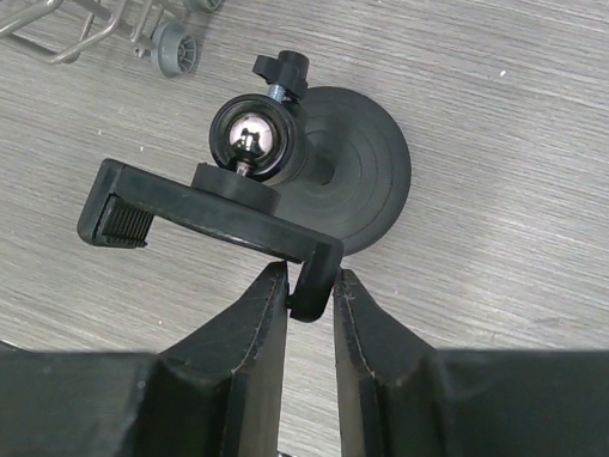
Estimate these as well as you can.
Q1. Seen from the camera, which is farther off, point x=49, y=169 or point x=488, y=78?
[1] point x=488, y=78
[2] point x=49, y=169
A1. [2] point x=49, y=169

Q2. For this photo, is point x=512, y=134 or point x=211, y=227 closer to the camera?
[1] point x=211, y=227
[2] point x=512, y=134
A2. [1] point x=211, y=227

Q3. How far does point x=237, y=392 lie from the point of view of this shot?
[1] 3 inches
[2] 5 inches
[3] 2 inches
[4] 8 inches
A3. [3] 2 inches

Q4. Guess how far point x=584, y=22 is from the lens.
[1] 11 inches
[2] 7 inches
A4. [1] 11 inches

